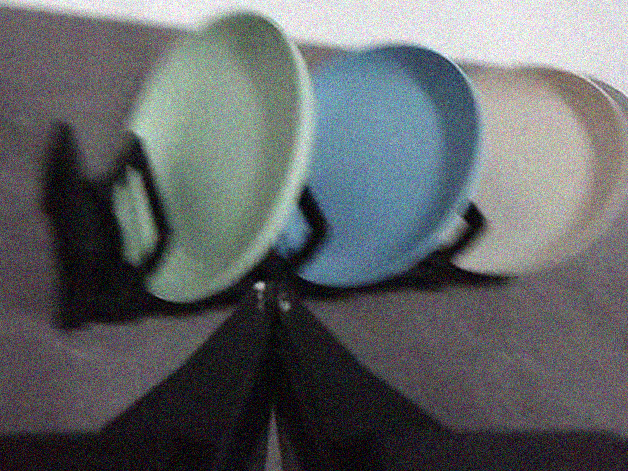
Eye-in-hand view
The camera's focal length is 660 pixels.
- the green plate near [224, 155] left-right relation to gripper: left
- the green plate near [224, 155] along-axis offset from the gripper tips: 31.5 centimeters
